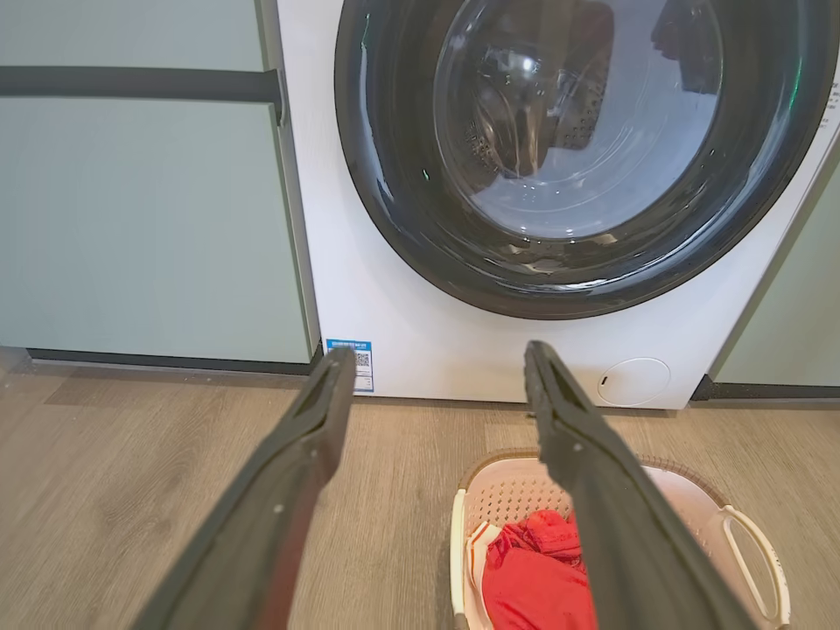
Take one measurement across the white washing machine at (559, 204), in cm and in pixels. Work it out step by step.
True size ≈ 60.3 cm
Edges: (302, 204), (800, 204)
Size in the image = 800 - 302 = 498 px
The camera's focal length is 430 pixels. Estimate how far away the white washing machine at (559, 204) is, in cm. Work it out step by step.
Distance from the camera = focal length × true size / size in the image = 430 × 60.3 / 498 = 52.1 cm
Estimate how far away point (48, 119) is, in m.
0.456
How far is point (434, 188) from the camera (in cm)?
49.5
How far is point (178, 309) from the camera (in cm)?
61.4
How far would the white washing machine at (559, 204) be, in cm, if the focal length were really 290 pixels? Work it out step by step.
Distance from the camera = focal length × true size / size in the image = 290 × 60.3 / 498 = 35.1 cm
